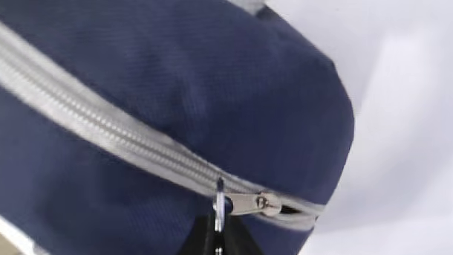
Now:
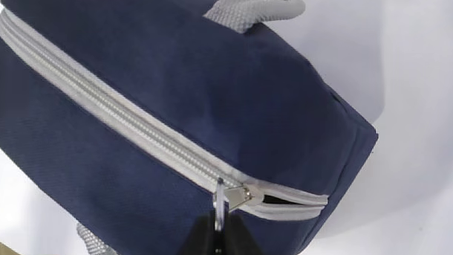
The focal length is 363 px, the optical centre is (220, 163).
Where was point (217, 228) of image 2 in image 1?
on the gripper
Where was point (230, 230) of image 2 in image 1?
on the gripper
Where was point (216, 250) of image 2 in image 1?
on the gripper
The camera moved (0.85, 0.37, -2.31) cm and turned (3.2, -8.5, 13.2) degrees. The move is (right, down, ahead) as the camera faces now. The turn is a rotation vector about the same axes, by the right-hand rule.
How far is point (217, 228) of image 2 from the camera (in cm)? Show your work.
Same point in image 1: it moves with the camera, so can't triangulate
Depth by eye ≈ 10.6 cm
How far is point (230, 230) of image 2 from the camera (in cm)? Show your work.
Same point in image 1: it moves with the camera, so can't triangulate
Depth by eye ≈ 10.4 cm
